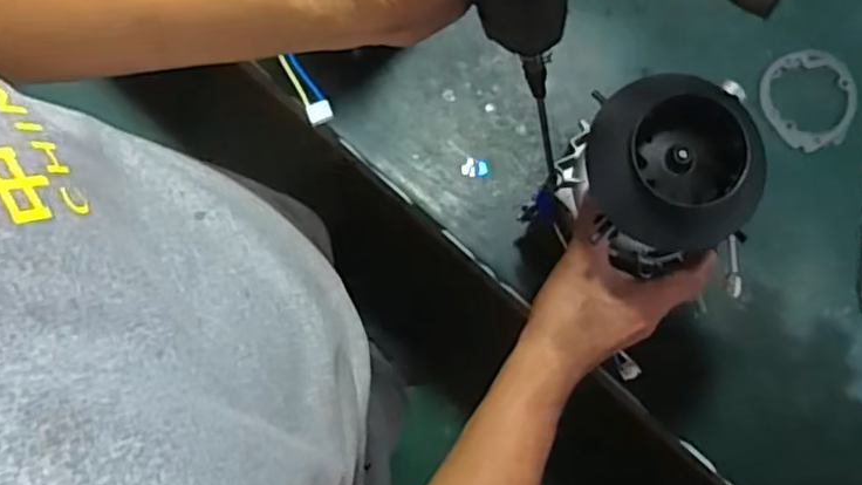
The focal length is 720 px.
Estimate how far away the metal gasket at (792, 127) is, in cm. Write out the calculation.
Edges: (808, 49), (808, 152)
Real size ≈ 10.9 cm
Size in pixels = 152 - 49 = 103 px
Depth = focal length · real size / size in pixels = 720 · 10.9 / 103 = 76.2 cm
